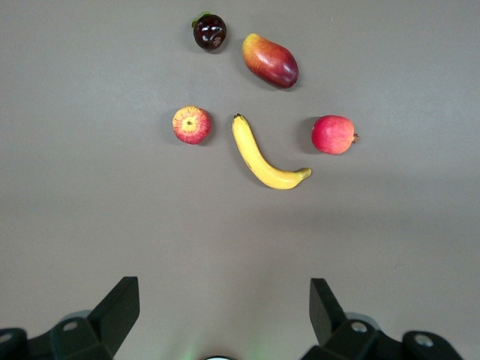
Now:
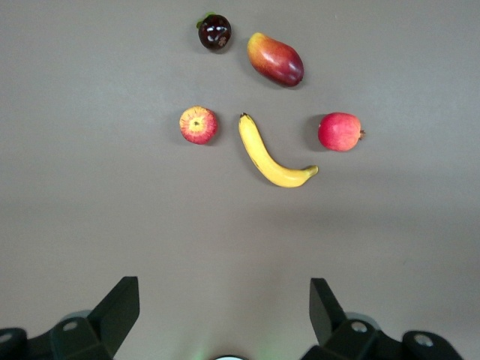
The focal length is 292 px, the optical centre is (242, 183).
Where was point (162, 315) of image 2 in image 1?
[152, 314]
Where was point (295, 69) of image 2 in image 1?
[289, 71]
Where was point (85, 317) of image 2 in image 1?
on the gripper
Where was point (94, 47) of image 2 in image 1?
[88, 44]
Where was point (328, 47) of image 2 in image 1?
[323, 49]
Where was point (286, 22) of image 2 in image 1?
[282, 24]
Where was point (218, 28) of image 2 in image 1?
[213, 28]
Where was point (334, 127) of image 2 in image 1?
[328, 129]
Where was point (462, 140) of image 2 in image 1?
[456, 145]
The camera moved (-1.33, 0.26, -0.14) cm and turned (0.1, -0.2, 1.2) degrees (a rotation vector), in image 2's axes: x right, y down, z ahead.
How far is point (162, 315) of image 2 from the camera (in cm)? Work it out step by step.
Same point in image 1: (152, 314)
Lens distortion: small
Without the rotation = (152, 314) rotated by (-0.1, 0.2, -1.2) degrees = (156, 316)
Disparity in x = 156 − 162 = -6 px, too small to triangulate
Depth by eye ≈ 67.9 cm
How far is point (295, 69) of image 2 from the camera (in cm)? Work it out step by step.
Same point in image 1: (289, 71)
Lens distortion: small
Without the rotation = (289, 71) rotated by (-0.1, 0.2, -1.2) degrees = (288, 71)
Disparity in x = 288 − 295 = -7 px, too small to triangulate
Depth by eye ≈ 53.0 cm
